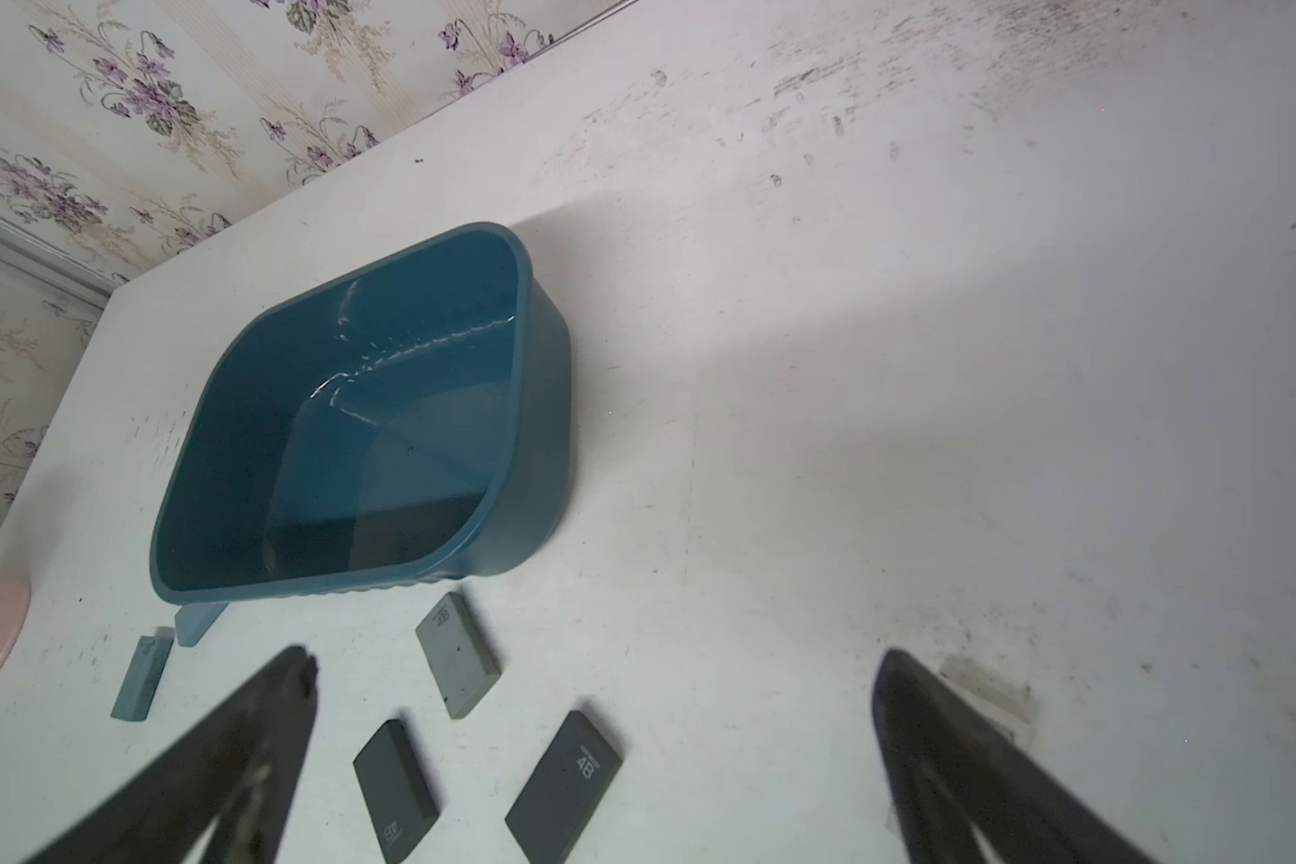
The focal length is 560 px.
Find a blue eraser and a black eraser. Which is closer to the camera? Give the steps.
Blue eraser: at (198, 623), depth ≈ 35.4 cm
Black eraser: at (574, 772), depth ≈ 21.2 cm
Depths: 21.2 < 35.4
Answer: black eraser
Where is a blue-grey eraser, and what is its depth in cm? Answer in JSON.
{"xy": [154, 647], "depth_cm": 36.5}
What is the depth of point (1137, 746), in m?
0.153
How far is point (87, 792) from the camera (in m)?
0.350
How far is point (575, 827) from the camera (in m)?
0.203
